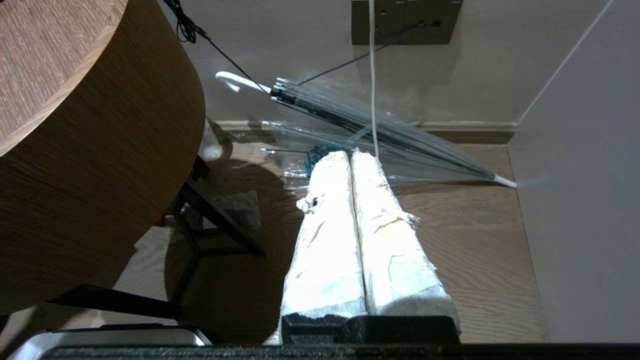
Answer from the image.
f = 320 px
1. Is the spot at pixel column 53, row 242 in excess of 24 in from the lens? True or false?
False
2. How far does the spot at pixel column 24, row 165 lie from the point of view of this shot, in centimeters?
20.6 cm
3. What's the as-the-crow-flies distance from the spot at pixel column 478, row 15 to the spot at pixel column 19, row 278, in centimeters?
66.1 cm
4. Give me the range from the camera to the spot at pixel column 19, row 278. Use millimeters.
260 mm
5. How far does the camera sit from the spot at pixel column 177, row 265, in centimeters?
76.0 cm
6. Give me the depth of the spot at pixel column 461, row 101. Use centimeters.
71.5 cm
